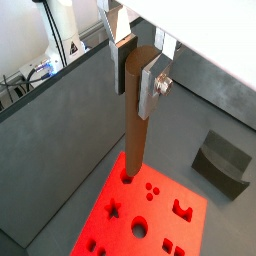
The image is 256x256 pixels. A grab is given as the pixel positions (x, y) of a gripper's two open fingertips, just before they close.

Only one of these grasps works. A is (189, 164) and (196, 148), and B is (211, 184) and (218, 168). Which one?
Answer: B

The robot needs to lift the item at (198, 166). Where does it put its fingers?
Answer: [[203, 177], [215, 161]]

